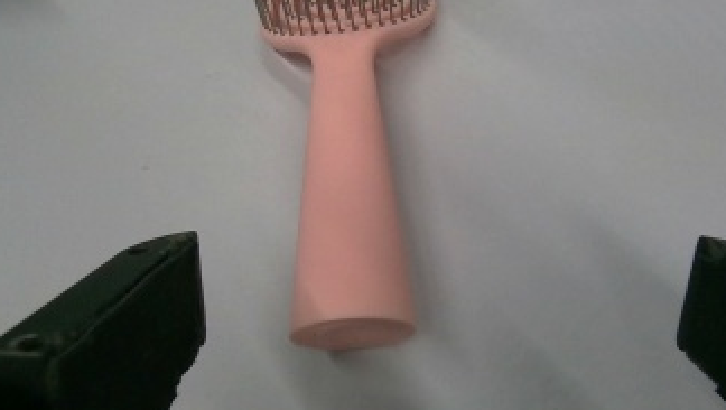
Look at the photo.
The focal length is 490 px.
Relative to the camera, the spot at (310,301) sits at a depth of 11.2 centimetres.
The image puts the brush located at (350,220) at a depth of 12.1 centimetres.
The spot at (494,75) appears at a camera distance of 17.8 centimetres.
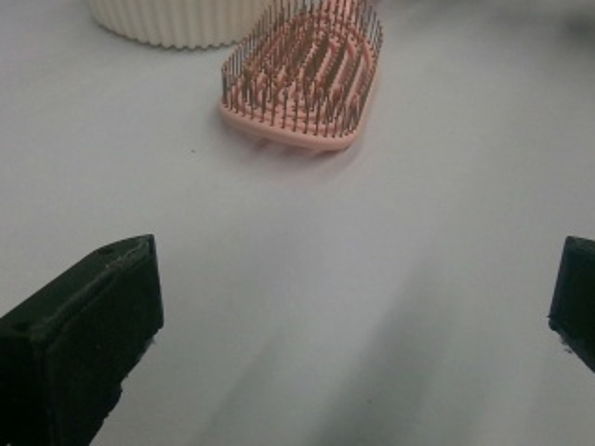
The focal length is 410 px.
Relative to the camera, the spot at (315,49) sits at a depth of 23.2 centimetres.
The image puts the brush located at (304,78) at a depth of 21.4 centimetres.
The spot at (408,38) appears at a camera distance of 28.0 centimetres.
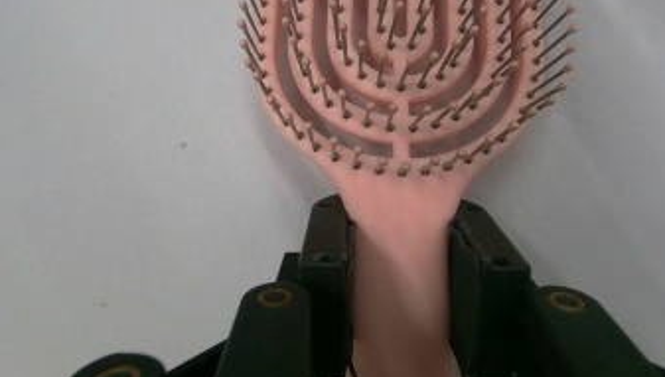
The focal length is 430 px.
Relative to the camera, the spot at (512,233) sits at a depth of 10.6 centimetres.
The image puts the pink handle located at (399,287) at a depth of 7.4 centimetres.
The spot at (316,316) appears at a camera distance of 6.9 centimetres.
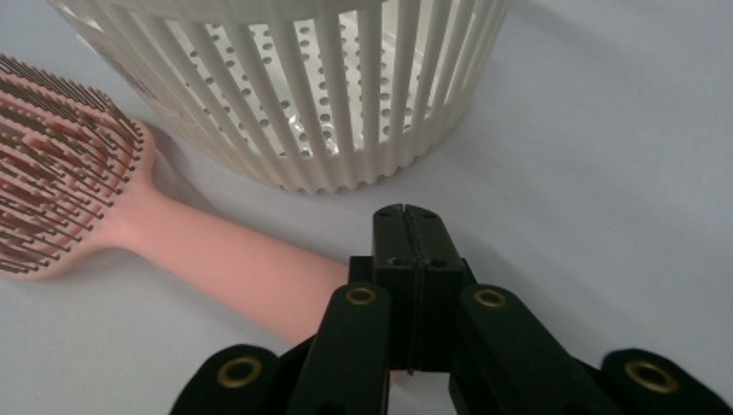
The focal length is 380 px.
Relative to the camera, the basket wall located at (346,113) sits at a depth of 9.6 centimetres.
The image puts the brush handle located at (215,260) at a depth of 11.4 centimetres.
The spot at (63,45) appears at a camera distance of 18.3 centimetres.
